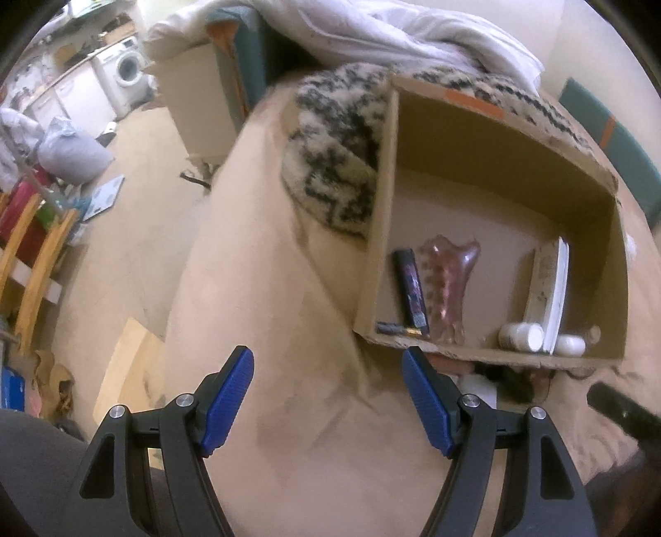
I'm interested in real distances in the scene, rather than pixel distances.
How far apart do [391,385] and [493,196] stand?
0.238 m

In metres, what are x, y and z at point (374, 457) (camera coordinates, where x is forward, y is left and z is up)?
(0.169, -0.038, -0.143)

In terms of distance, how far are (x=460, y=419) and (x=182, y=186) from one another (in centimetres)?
120.3

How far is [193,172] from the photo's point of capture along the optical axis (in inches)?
38.33

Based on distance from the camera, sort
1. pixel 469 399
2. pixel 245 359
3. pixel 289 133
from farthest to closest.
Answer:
pixel 289 133
pixel 245 359
pixel 469 399

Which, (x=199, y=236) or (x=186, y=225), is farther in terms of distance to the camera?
(x=186, y=225)

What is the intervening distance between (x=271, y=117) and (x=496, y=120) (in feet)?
1.177

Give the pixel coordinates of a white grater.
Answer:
(551, 288)

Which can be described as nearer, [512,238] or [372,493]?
[372,493]

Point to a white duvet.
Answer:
(414,36)

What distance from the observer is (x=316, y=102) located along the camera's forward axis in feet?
0.801

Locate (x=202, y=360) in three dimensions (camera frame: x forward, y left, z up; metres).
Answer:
(0.202, 0.113, -0.071)

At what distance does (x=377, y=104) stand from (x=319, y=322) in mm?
274

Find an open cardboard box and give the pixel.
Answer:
(380, 206)

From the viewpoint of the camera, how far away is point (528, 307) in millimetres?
215

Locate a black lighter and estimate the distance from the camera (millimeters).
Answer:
(410, 286), 219 millimeters

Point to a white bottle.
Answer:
(521, 337)

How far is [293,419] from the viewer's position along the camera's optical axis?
0.183 metres

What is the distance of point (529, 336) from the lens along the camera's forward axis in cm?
17.0

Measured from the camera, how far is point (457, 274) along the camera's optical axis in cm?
22.1

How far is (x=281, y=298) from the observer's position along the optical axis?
0.226 m

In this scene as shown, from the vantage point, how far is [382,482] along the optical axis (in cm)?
15.8
